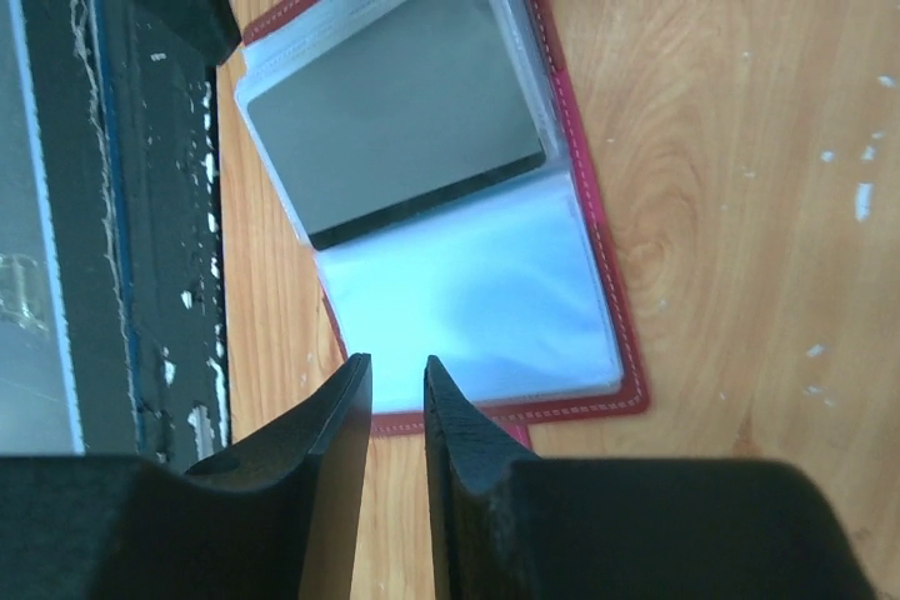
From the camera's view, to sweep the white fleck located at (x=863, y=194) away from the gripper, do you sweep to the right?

Yes.

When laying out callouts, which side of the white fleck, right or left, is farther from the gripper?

Right.

